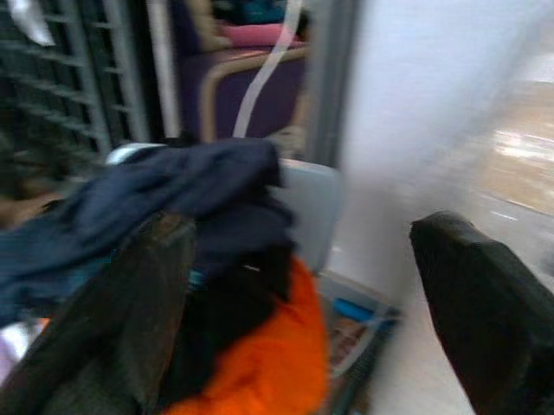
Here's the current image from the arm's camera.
If you stretched a string from the spot at (338, 35) straight to the spot at (396, 82), how long would it be (cm)?
15.2cm
Which lies at the greater depth: the spot at (465, 271) or the spot at (338, 35)?
the spot at (338, 35)
From where this photo was taken, how far away is the spot at (396, 82) (cm)?
69.4cm
The spot at (393, 86) vs the spot at (115, 105): is the first one farther from the camera?
no
